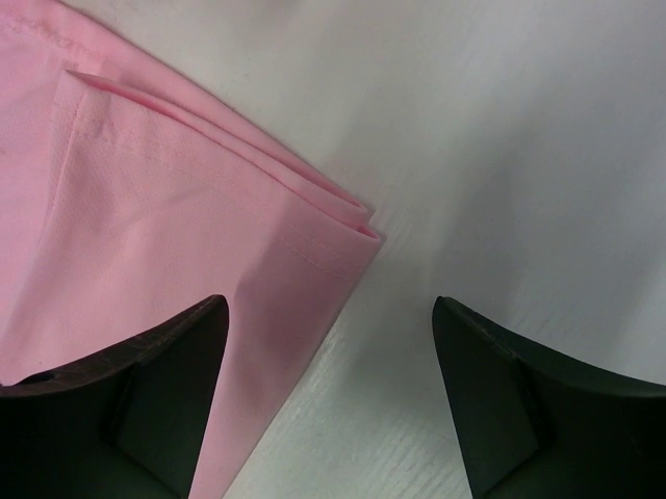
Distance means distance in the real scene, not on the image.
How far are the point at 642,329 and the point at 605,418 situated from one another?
0.109 metres

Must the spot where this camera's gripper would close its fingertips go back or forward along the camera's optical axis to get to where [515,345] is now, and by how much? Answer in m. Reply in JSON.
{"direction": "back", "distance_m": 0.056}

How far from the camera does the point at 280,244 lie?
0.160 m

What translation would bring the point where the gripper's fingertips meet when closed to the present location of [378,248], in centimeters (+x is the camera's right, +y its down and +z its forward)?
(2.1, -1.8, 0.4)

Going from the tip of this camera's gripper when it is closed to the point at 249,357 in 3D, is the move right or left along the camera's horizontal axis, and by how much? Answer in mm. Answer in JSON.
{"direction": "left", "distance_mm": 30}

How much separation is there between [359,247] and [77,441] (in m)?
0.108

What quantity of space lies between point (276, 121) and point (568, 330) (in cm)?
13.1

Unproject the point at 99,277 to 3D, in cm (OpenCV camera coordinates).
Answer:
(-10.0, 1.3, 17.6)

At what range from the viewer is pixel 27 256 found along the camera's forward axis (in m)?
0.183

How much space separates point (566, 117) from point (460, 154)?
37 millimetres

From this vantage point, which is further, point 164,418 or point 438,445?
point 438,445

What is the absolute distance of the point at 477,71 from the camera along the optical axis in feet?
0.469

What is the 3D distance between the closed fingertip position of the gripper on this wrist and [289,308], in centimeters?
1.8

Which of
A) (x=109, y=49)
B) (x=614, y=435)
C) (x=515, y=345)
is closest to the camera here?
(x=614, y=435)

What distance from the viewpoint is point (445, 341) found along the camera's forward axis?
12.9 centimetres

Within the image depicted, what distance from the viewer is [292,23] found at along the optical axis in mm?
155

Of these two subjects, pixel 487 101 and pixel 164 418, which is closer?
pixel 164 418

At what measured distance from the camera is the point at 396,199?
0.151 m

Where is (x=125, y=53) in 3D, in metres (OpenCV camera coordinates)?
(-0.085, -0.081, 0.168)

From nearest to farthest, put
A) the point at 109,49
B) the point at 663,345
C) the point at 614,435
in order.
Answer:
the point at 614,435 < the point at 663,345 < the point at 109,49

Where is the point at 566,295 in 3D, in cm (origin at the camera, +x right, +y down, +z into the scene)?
(8.2, 1.7, 14.1)

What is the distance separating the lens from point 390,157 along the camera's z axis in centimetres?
15.0

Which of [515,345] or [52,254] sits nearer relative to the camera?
[515,345]

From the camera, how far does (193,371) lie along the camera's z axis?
0.371 feet

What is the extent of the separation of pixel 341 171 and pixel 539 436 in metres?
0.109

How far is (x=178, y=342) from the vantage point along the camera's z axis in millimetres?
103

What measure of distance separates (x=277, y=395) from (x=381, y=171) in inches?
3.81
